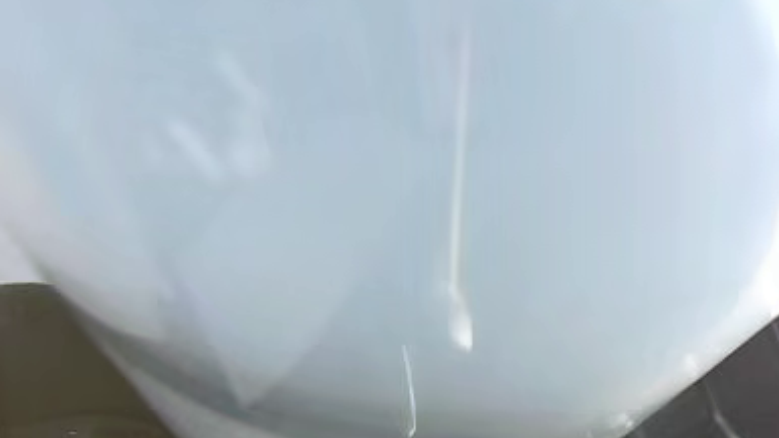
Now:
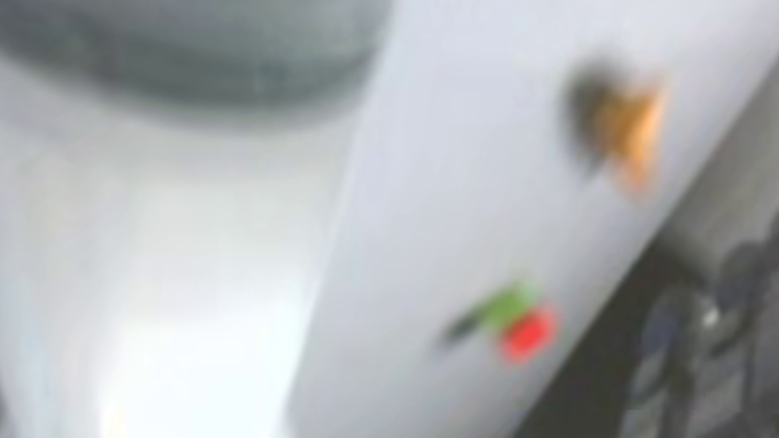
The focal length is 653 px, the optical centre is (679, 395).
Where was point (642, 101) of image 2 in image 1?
out of view
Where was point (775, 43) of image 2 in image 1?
out of view
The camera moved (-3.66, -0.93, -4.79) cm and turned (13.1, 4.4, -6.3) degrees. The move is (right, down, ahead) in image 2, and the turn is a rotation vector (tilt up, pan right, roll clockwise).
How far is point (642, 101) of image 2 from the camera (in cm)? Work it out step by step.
In image 1: out of view, so can't triangulate
Estimated depth: about 26.2 cm
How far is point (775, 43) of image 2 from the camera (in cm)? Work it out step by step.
In image 1: out of view, so can't triangulate
Estimated depth: about 34.1 cm
